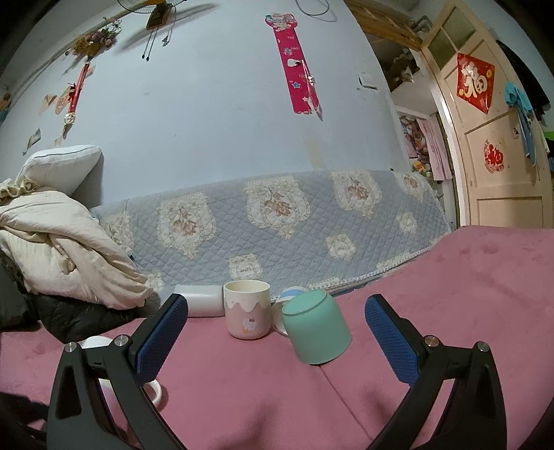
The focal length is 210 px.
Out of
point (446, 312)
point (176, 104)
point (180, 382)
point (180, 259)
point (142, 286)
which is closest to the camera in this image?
point (180, 382)

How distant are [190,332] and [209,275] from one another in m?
0.23

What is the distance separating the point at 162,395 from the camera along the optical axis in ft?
0.57

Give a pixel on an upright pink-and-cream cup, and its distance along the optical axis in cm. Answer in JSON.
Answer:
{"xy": [246, 309], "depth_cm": 32.8}

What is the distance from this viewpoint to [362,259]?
615 mm

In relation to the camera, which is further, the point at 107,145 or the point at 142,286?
the point at 107,145

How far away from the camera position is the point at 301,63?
29.43 inches

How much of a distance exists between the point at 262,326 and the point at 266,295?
56 millimetres

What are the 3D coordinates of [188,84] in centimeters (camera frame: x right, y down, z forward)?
(-37.3, -63.2, 68.1)

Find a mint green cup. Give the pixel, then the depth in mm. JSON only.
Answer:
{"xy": [316, 332], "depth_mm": 262}

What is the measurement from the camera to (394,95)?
1952mm

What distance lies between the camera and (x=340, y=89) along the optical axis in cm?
77.9

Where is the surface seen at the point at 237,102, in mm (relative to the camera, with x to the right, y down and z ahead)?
(-157, -516, 717)

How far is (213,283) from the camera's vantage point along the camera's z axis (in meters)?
0.56

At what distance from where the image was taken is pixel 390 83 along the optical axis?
1816 millimetres

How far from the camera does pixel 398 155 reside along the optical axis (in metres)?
0.83

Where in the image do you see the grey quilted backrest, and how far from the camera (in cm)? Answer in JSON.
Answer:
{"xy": [277, 222], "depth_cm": 63.7}

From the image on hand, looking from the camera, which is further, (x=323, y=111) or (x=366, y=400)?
(x=323, y=111)

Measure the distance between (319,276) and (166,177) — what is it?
2.059 ft

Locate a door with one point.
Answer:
(501, 138)

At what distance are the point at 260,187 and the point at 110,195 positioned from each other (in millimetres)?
611
